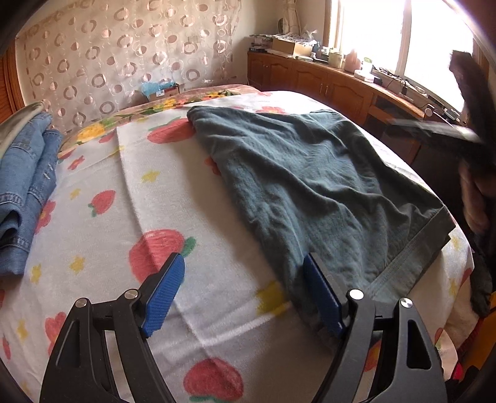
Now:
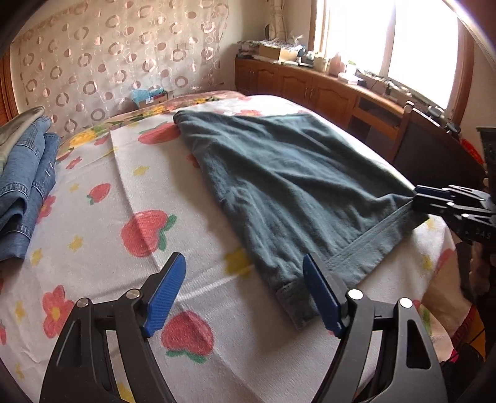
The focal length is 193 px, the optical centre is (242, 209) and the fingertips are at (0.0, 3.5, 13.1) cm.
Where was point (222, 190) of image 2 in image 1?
[252, 207]
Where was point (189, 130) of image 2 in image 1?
[206, 129]
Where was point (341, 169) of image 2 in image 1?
[371, 179]
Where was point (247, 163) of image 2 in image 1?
[279, 173]
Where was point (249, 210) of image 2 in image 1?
[288, 237]
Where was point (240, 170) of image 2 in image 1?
[271, 181]
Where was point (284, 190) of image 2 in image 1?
[321, 208]
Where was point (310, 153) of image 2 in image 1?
[340, 160]
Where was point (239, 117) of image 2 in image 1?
[263, 114]
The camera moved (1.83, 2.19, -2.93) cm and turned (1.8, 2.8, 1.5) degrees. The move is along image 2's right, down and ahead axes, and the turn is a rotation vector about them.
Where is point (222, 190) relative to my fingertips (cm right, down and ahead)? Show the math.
Match in image 1: (252, 207)
Lens distortion: small
Corrected for the turn = (252, 207) rotated by (-1.8, -2.8, -1.5) degrees = (243, 213)
Disparity in y = 213 - 190 = 23 px
Pixels from centre = 213 - 209 = 4 px
Depth = (focal length * move down - pixels from centre * move ahead) / disparity = (193 * 2.19 - 4 * (-2.93)) / 23 = (422.67 - (-11.72)) / 23 = 434.39 / 23 = 18.9 cm
Right of the camera = (x - centre x) * depth / focal length = (222 - 242) * 18.9 / 193 = -2.0 cm
Down from the camera = (y - centre y) * depth / focal length = (190 - 209) * 18.9 / 193 = -1.9 cm
Offset = (right, down, depth) - fingertips = (-2.0, -1.9, 18.9) - (0.0, 3.5, 13.1) = (-2.0, -5.4, 5.8) cm
Between the fingers? no
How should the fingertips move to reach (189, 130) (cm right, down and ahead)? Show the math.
Match in image 1: (206, 129)
Lens distortion: small
Corrected for the turn = (206, 129) rotated by (-1.8, -2.8, -1.5) degrees = (195, 136)
Disparity in x = 195 - 189 = 6 px, too small to triangulate
Depth by eye ~ 25.4 cm
Right of the camera ~ -7.6 cm
Down from the camera ~ -11.4 cm
Offset = (right, down, depth) - fingertips = (-7.6, -11.4, 25.4) - (0.0, 3.5, 13.1) = (-7.6, -14.9, 12.3) cm
Between the fingers? no
